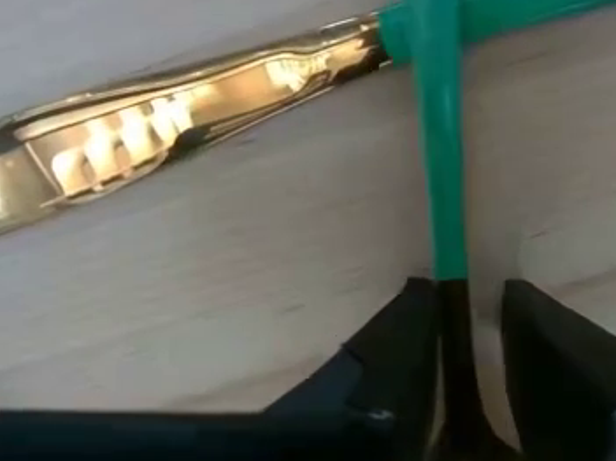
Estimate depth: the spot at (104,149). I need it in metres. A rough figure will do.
About 0.11 metres

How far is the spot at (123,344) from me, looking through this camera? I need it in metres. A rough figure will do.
About 0.12 metres

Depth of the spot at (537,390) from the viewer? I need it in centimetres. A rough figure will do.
About 8 centimetres

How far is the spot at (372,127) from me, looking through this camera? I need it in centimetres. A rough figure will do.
About 10 centimetres

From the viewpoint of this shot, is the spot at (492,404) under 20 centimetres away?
Yes

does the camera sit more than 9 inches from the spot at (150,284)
No

